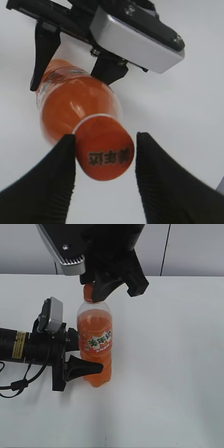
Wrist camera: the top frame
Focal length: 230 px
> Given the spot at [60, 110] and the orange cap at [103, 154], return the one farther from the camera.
the spot at [60, 110]
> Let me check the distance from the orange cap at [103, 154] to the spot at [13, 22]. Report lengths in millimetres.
about 259 millimetres
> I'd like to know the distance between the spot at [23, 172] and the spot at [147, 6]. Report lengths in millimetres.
about 285 millimetres
